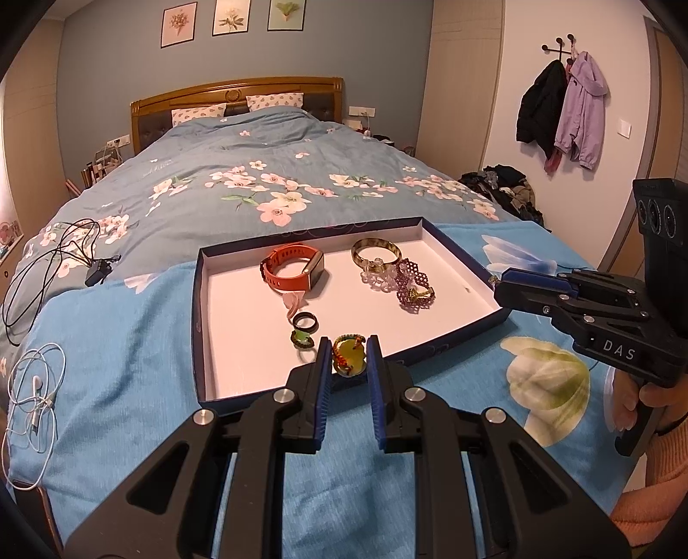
- I'm trying to figure out if the spot at (291, 157) or the spot at (548, 355) is closer to the camera. Which?
- the spot at (548, 355)
- Determine whether the spot at (378, 137) or the spot at (139, 155) is closer to the camera.
- the spot at (139, 155)
- I'm trying to figure out how much farther back the spot at (472, 120) is than the spot at (404, 441). Any idea (inches)?
- 63.7 inches
- Based on this photo, what's the distance between the spot at (197, 382) and the spot at (378, 137) (inches)?
- 100.7 inches
- what is distance of the spot at (197, 382) to the camera
Report lengths in inches.
- 5.8 inches
- what's the real distance the spot at (139, 155) to the spot at (472, 120)
Report lengths in inches.
- 94.5 inches
